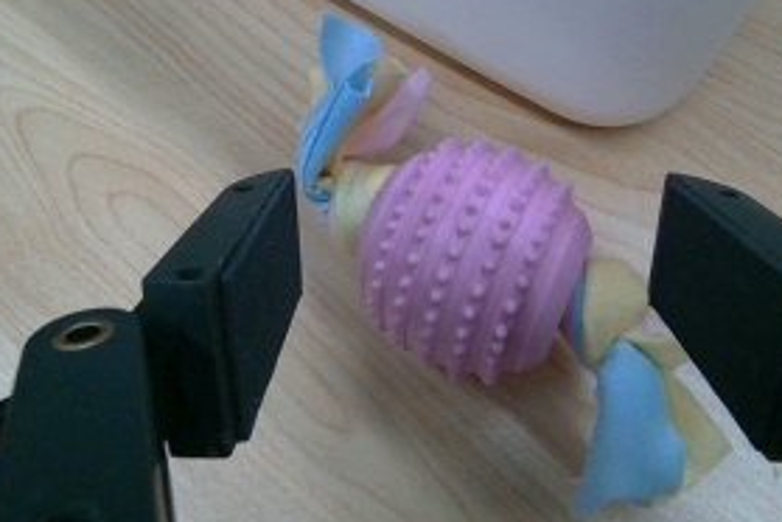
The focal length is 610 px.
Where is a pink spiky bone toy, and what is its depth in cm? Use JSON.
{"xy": [461, 223], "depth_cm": 12.4}
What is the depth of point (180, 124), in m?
0.204
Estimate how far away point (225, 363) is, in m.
0.072
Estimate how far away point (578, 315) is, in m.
0.134
